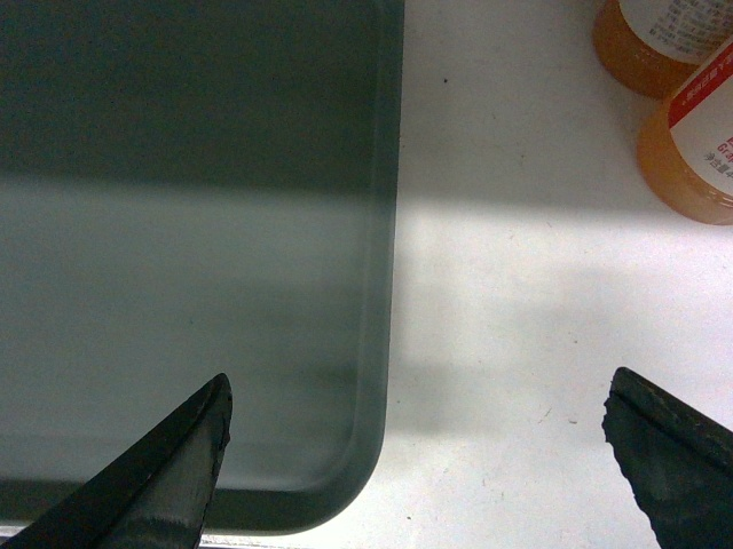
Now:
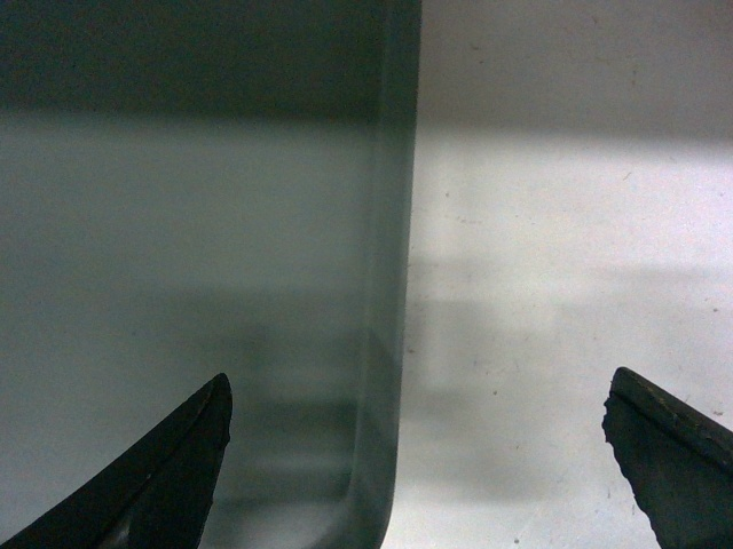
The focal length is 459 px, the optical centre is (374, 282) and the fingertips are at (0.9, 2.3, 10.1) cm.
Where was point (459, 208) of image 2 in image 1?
[432, 242]
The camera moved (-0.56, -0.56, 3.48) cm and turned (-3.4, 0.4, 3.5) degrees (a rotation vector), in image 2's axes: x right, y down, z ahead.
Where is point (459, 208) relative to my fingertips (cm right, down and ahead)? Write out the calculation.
Same point in image 1: (432, 242)
Lens distortion: small
Without the rotation = (432, 242) rotated by (3.4, -0.4, -3.5) degrees = (426, 211)
Shift in x = 426 − 459 = -33 px
Pixels from centre = 426 − 374 = 52 px
Depth = (focal length × move right − pixels from centre × move ahead) ÷ shift = (459 × (-0.56) − 52 × 3.48) ÷ (-33) = (-257.04 − 180.96) ÷ (-33) = -438 ÷ (-33) = 13.3 cm
Right of the camera = (x − centre x) × depth ÷ focal length = (459 − 374) × 13.3 ÷ 459 = 2.5 cm
Down from the camera = (y − centre y) × depth ÷ focal length = (208 − 282) × 13.3 ÷ 459 = -2.1 cm
From the fingertips = (right, down, depth) − fingertips = (2.5, -2.1, 13.3) − (0.9, 2.3, 10.1) = (1.6, -4.4, 3.2) cm
Between the fingers? no
